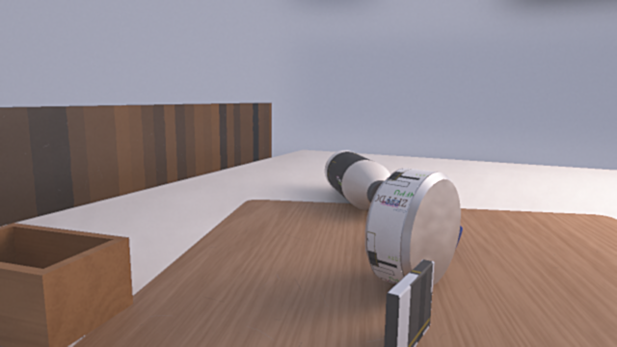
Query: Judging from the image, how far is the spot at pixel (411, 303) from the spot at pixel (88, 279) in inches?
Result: 7.1
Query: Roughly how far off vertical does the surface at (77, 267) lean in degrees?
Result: 0
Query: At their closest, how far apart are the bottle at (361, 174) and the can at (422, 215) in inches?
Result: 4.8
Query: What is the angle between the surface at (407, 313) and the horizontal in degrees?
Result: 90
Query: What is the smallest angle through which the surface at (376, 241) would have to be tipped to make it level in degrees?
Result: 88
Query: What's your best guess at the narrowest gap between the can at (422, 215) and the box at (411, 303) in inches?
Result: 0.8
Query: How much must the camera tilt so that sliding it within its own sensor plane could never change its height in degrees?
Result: 80
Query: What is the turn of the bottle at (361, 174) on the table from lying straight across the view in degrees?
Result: 80
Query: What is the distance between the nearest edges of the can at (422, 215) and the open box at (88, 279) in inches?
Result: 6.1
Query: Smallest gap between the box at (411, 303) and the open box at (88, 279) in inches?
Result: 6.6
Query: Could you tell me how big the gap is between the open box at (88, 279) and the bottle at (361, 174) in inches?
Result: 10.6
